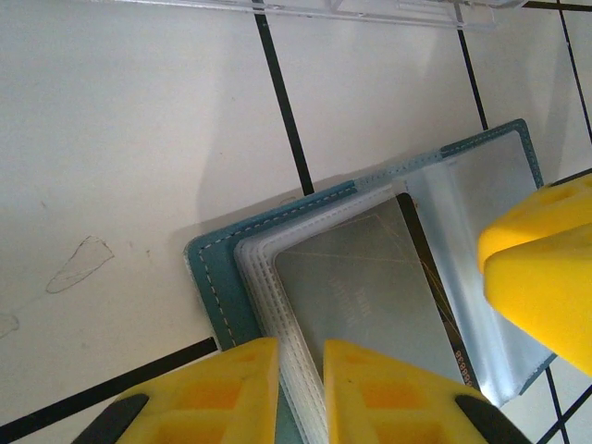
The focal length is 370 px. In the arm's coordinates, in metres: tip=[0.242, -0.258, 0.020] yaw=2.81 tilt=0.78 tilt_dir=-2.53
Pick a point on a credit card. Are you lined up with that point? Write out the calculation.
Credit card: at (361, 287)
Going straight down, the gripper lands at: (297, 356)
Offset right in the picture ≈ 0.022 m
Offset up in the picture ≈ 0.017 m
Picture right, in the arm's axes = (cos(yaw), sin(yaw)) = (cos(2.81), sin(2.81)) = (-0.946, 0.326)
Picture up, in the arm's axes = (-sin(yaw), cos(yaw)) = (-0.326, -0.946)
Move = offset right × picture right + offset up × picture up = 0.022 × (-0.946, 0.326) + 0.017 × (-0.326, -0.946) = (-0.026, -0.009) m
Target = tip + move = (0.242, -0.258) + (-0.026, -0.009) = (0.216, -0.267) m
Length of the move = √((-0.026)² + (-0.009)²) = 0.028 m
Lined up (within 0.02 m)? 0.028 ≥ 0.02, so no
